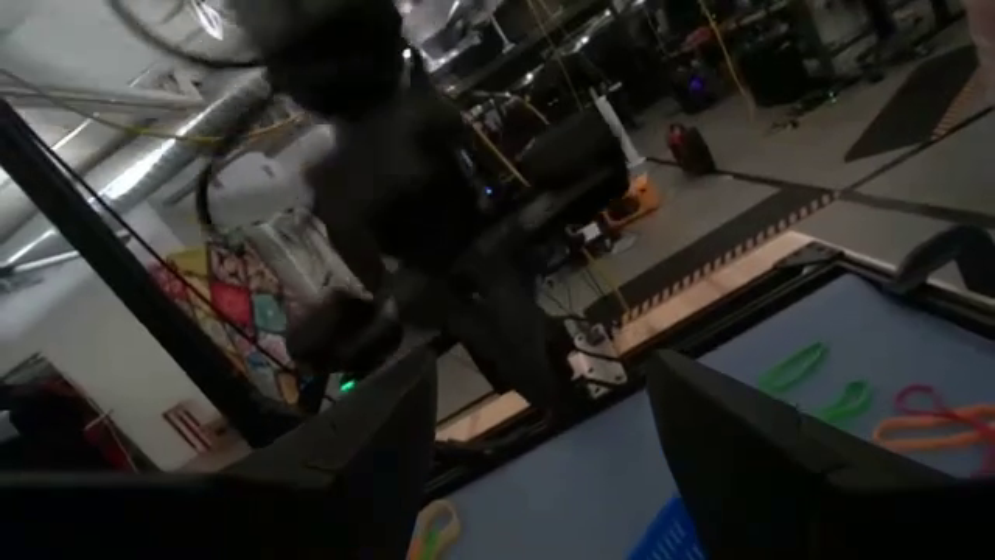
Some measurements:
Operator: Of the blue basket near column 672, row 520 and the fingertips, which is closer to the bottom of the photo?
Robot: the blue basket near column 672, row 520
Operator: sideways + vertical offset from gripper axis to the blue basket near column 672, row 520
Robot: right by 11.8 cm / down by 24.5 cm
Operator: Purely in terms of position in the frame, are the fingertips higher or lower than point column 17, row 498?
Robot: higher
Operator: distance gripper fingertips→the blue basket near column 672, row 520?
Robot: about 33.4 cm
